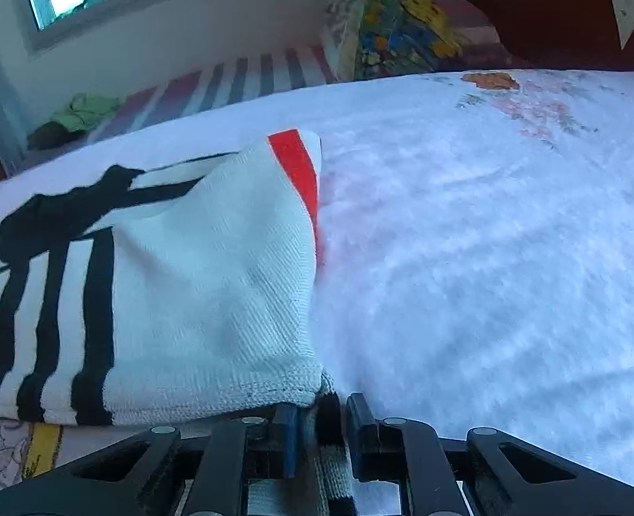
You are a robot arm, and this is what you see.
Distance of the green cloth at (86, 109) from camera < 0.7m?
no

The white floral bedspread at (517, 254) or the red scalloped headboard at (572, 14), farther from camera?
red scalloped headboard

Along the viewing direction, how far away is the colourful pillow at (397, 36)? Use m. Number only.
1.000

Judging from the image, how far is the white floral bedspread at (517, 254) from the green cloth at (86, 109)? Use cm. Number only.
164.0

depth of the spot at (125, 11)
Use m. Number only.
1.383

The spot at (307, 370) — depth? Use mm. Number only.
130

